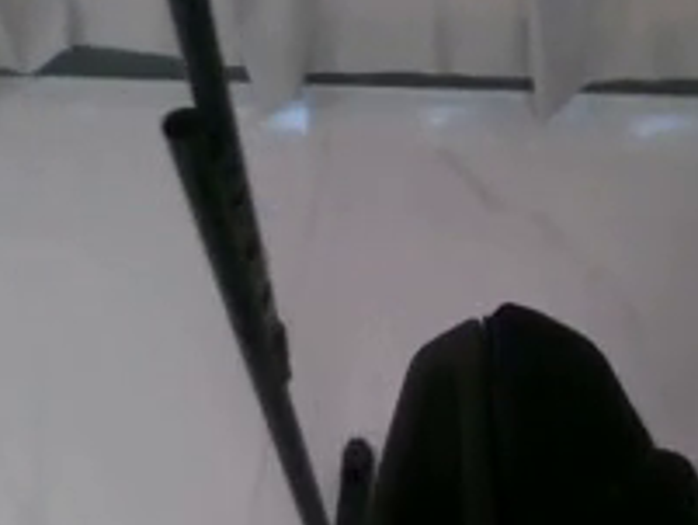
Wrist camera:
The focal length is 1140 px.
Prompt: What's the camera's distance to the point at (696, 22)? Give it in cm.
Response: 156.7 centimeters

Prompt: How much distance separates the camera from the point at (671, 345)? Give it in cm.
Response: 139.2 centimeters

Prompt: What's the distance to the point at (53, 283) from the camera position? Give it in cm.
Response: 154.2 centimeters

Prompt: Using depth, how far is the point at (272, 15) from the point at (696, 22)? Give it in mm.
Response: 580 millimeters

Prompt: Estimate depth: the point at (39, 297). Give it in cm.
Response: 152.8 centimeters

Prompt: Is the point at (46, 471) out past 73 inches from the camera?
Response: no

